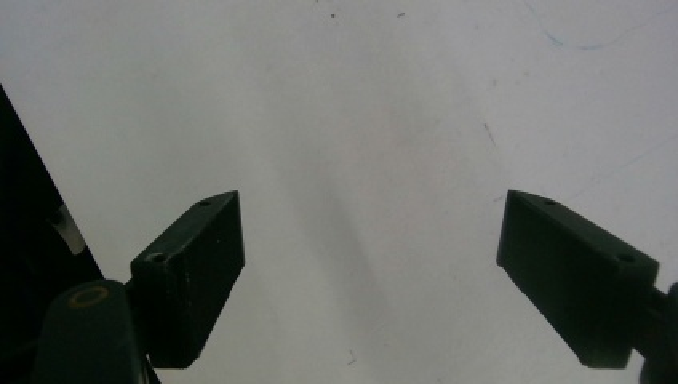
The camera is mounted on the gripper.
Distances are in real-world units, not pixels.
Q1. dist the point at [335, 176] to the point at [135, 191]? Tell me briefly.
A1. approx 0.114 m

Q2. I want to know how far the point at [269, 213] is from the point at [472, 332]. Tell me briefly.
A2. They're about 0.138 m apart.

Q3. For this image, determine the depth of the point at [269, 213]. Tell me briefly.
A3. 0.201 m.

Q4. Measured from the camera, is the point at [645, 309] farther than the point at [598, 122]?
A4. Nope

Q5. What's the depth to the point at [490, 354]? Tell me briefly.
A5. It's roughly 0.204 m from the lens.

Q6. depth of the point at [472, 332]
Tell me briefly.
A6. Close to 0.204 m.

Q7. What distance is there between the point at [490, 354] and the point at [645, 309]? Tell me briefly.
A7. Somewhere around 0.162 m.

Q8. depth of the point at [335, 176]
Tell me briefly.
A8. I'd estimate 0.204 m.

